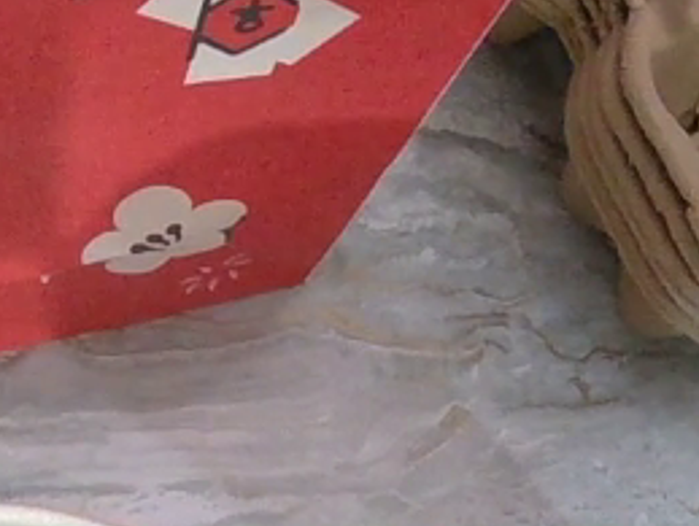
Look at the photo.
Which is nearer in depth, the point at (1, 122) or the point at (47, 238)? the point at (1, 122)
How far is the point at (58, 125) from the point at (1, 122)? 1.0 centimetres
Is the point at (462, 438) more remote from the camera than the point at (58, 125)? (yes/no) yes
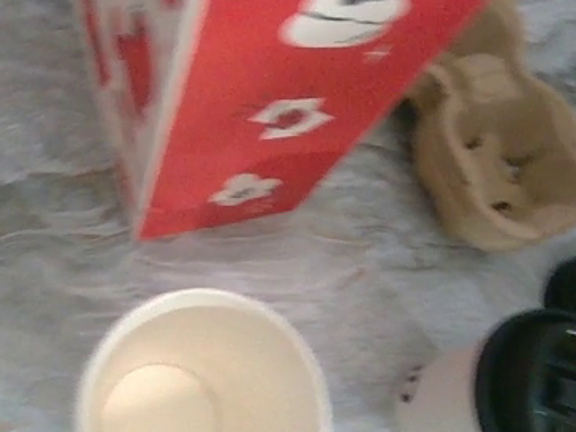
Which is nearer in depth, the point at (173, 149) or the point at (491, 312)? the point at (173, 149)
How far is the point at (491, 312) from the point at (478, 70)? 16.1 centimetres
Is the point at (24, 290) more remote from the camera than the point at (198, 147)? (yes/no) yes
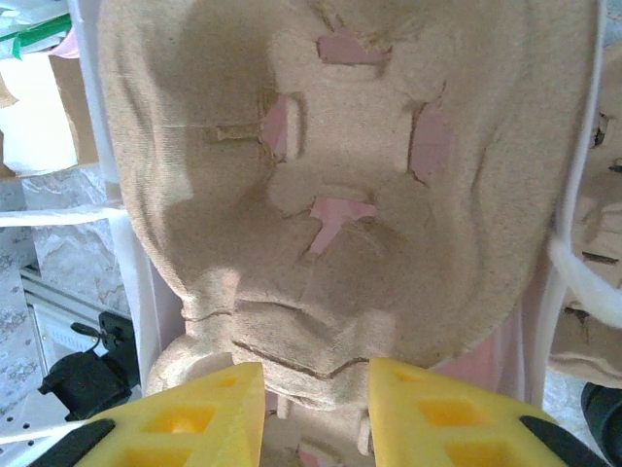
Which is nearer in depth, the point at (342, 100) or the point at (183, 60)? the point at (183, 60)
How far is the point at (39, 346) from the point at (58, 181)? 38.7 centimetres
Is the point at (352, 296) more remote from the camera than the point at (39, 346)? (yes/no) no
